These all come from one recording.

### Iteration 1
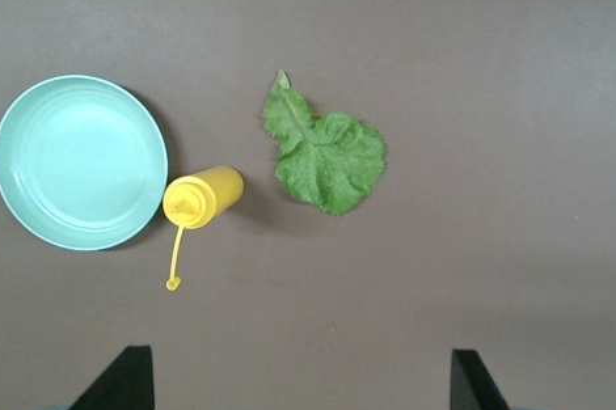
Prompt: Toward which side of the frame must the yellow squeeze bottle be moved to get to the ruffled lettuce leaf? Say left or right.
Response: right


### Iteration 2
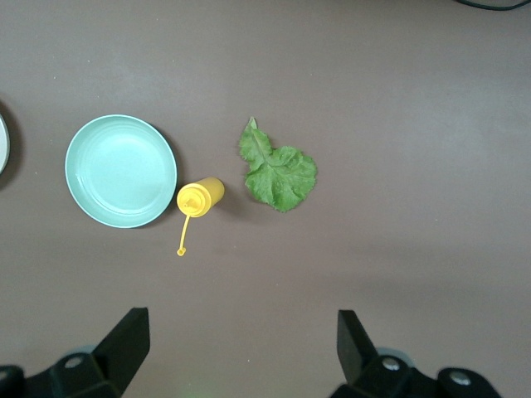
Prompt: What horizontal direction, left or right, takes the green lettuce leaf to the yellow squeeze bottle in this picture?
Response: left

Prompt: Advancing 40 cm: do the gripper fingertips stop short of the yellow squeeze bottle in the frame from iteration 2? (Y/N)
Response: N

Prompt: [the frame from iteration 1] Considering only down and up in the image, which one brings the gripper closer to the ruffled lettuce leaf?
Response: up

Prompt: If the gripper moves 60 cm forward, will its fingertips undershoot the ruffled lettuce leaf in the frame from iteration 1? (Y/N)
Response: N

